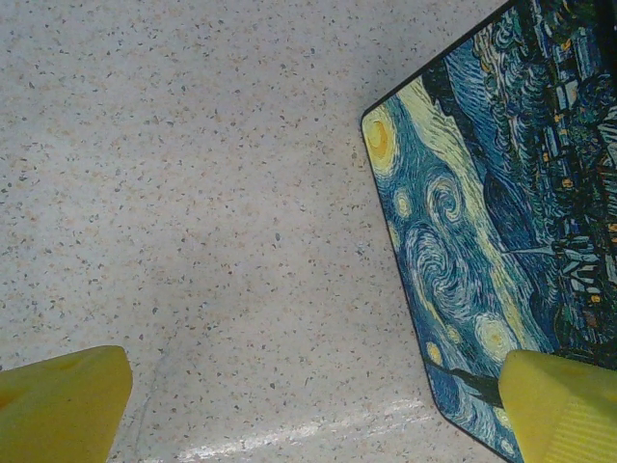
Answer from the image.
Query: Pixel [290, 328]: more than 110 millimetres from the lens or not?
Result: Yes
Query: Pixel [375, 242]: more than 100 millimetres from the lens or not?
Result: Yes
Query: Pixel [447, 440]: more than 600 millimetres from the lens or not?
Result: No
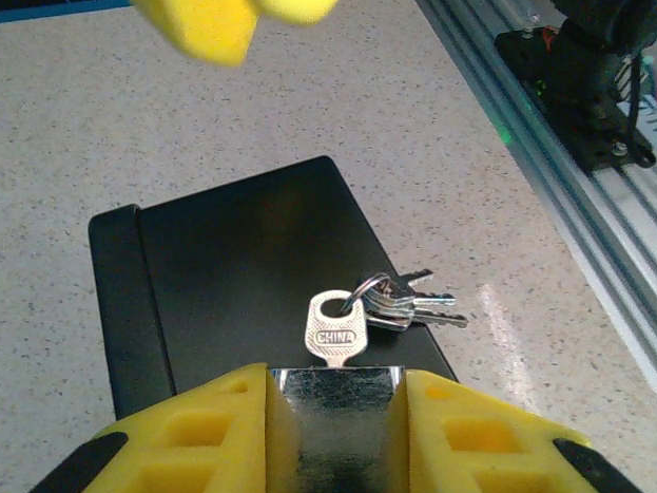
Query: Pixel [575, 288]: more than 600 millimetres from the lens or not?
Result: No
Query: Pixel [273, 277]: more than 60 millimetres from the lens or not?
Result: Yes
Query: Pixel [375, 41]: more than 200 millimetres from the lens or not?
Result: Yes
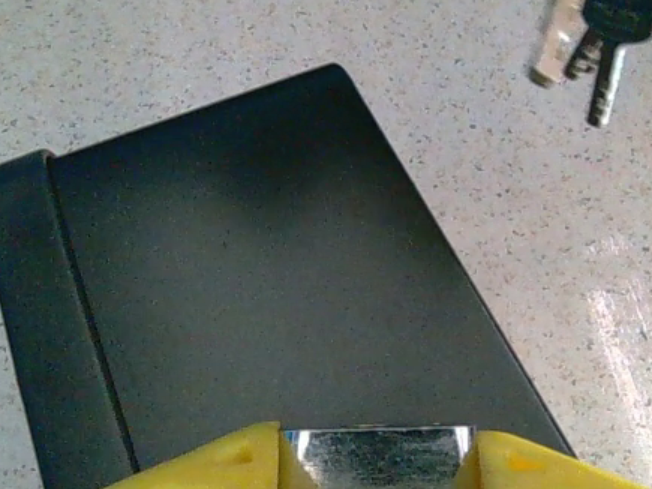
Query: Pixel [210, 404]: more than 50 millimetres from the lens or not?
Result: Yes
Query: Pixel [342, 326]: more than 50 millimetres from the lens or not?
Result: Yes
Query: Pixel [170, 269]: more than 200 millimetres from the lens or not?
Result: No
